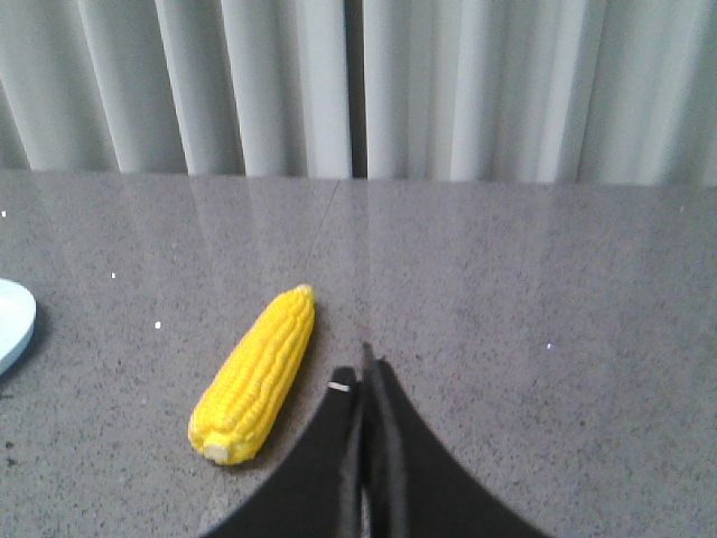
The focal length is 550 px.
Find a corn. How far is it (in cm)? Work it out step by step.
Position in the image: (255, 376)
Opposite edges: (228, 355), (290, 389)
Size in pixels = sqrt((290 - 228)**2 + (389 - 355)**2) = 71 px
True size ~ 5.0 cm
Distance = focal length * true size / size in pixels = 550 * 5.0 / 71 = 38.7 cm
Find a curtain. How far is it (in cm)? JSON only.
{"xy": [359, 84], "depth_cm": 72.7}
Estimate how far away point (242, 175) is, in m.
0.827
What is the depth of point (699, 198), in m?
0.681
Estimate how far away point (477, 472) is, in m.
0.354
